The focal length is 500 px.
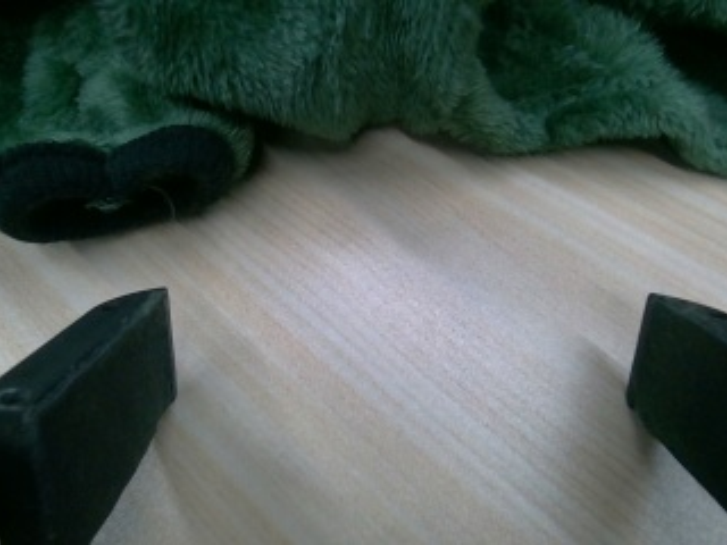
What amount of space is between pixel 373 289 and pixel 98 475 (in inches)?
2.52

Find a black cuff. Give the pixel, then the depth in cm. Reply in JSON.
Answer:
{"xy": [98, 182], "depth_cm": 9.6}

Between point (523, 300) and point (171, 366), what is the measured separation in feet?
0.24

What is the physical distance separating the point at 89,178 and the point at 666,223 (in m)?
0.13

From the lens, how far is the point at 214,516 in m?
0.09

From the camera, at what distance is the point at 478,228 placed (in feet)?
0.39

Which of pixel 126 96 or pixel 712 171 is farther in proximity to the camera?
pixel 712 171

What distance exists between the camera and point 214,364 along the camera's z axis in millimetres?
101

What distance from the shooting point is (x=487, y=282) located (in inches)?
4.38

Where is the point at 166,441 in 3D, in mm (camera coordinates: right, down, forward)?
(-38, 33, 94)

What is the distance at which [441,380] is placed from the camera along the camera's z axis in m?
0.10

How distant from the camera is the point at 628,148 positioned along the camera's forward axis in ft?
0.43

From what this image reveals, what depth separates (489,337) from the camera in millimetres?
105

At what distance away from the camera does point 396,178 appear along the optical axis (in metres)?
0.12

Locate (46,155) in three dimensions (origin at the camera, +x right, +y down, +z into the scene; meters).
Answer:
(-0.059, -0.022, 0.090)

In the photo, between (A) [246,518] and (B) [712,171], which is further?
(B) [712,171]

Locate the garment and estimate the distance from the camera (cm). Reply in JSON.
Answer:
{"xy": [326, 69], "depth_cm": 10.1}

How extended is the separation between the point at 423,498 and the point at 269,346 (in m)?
0.04

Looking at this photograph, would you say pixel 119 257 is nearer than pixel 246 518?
No
